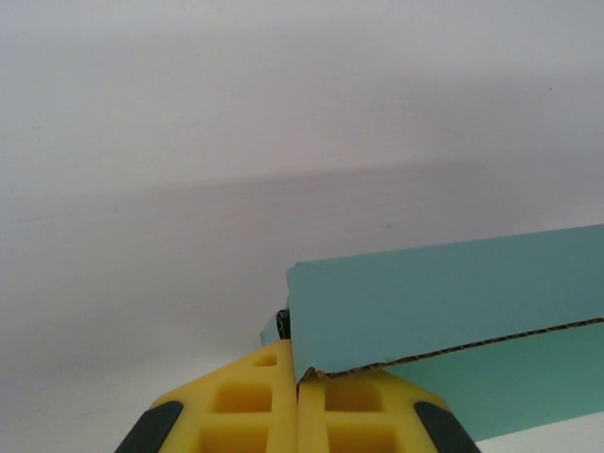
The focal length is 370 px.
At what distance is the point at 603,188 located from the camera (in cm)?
23.5

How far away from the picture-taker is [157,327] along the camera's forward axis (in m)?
0.17

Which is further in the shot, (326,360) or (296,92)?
(296,92)

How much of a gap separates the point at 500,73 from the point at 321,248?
175 mm

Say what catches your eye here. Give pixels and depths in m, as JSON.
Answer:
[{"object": "teal panel", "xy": [444, 293], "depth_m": 0.088}]

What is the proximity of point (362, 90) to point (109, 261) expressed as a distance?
17.1 centimetres

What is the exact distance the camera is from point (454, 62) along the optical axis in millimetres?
241

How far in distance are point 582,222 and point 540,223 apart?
0.03m

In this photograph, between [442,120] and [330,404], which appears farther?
[442,120]

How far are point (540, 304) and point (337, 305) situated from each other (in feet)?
0.16

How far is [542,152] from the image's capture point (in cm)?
23.4

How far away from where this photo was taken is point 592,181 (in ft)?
0.77

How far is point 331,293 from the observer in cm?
8.8

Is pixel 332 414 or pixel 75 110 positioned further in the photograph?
pixel 75 110

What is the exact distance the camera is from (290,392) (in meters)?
0.07

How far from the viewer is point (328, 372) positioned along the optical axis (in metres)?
0.07

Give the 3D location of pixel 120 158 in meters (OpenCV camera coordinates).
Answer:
(-0.093, -0.036, 0.192)

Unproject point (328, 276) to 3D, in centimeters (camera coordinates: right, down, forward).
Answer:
(0.7, 1.3, 9.3)
